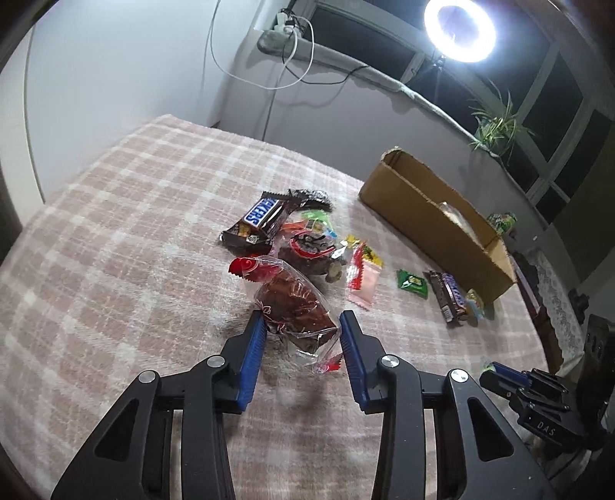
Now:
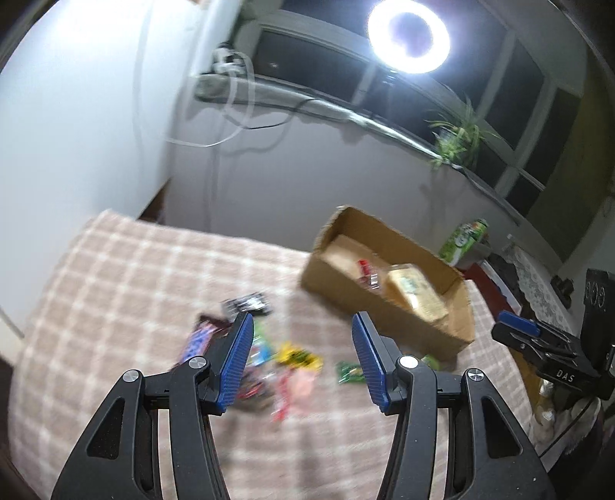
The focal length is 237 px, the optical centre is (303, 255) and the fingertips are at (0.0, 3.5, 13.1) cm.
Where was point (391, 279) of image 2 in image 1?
[442, 210]
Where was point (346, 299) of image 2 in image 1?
[404, 214]
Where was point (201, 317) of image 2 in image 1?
[265, 194]
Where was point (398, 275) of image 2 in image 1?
[448, 211]
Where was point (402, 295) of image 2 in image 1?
[453, 222]
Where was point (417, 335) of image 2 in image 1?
[466, 259]
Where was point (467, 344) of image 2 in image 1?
[509, 286]
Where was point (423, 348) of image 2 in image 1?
[467, 280]
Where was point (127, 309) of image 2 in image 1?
[184, 179]
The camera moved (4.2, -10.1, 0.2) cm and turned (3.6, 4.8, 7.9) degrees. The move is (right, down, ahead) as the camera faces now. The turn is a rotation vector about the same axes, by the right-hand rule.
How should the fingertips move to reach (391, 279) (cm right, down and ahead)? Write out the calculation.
Same point in image 1: (442, 210)
Lens distortion: too large to triangulate
Estimated depth ~ 32.4 cm
Right of the camera ~ 12.8 cm
Down from the camera ~ 3.4 cm
Offset = (right, down, depth) - fingertips = (12.8, 3.4, 32.4) - (0.0, 3.5, 13.1) = (12.8, -0.1, 19.3) cm
Between the fingers? no
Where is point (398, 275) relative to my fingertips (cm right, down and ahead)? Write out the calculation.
Same point in image 1: (448, 211)
Lens distortion: too large to triangulate
Estimated depth ~ 32.7 cm
Right of the camera ~ 14.0 cm
Down from the camera ~ 3.0 cm
Offset = (right, down, depth) - fingertips = (14.0, 3.0, 32.7) - (0.0, 3.5, 13.1) = (14.0, -0.5, 19.6) cm
Between the fingers? no
